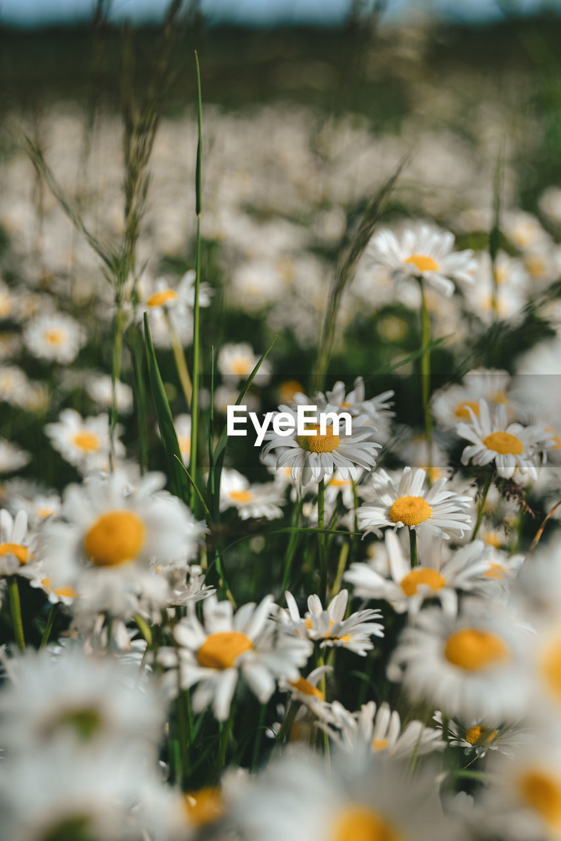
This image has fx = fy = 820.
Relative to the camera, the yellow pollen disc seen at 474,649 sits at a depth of 21.5 centimetres.
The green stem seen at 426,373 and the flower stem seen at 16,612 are 20.6 centimetres apart.
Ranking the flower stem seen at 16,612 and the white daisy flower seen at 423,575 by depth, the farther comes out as the flower stem.
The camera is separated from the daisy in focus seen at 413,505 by 29.5 centimetres.
